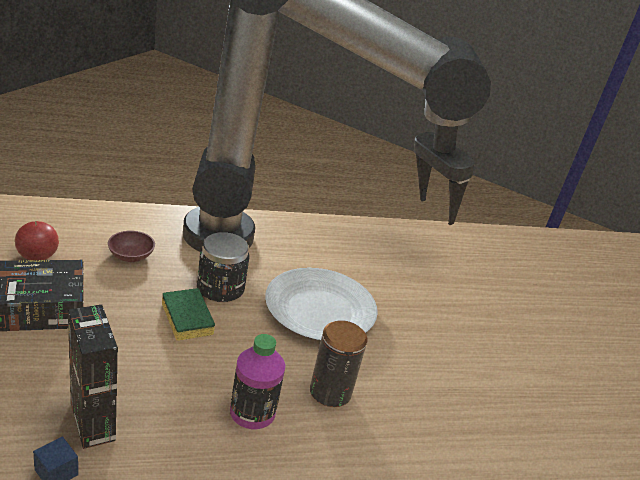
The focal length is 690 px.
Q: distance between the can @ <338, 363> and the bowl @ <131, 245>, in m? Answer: Roughly 0.50 m
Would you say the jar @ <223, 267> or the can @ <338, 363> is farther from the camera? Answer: The jar
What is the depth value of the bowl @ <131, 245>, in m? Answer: Roughly 1.28 m
